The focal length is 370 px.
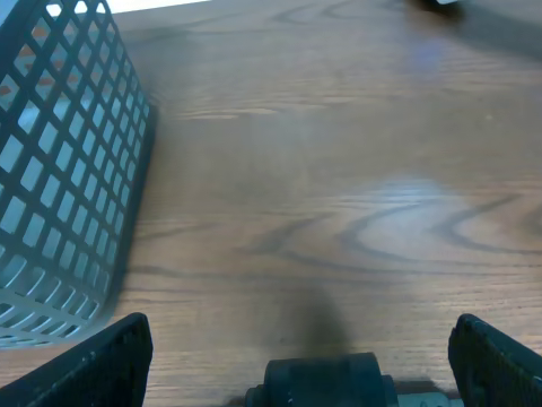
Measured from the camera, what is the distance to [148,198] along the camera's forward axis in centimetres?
49.0

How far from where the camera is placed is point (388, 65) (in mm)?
560

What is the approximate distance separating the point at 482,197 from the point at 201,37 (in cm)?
53.1

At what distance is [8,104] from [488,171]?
48.4cm

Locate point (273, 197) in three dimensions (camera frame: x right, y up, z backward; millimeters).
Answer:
(4, 8, -462)

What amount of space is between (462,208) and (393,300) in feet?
0.47

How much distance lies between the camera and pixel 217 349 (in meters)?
0.38

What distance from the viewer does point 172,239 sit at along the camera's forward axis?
452 mm

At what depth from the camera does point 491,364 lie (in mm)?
73

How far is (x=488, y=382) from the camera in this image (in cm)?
7.6

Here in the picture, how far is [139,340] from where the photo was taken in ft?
0.32

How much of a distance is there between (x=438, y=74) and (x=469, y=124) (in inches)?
4.21

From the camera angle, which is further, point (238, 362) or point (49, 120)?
point (238, 362)

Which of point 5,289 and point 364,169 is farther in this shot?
point 364,169

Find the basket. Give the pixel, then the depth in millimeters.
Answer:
(35,170), 288 millimeters

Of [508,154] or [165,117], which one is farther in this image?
[165,117]

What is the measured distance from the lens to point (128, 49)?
0.67m

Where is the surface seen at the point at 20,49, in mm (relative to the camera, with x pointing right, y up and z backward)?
(-179, 111, -275)
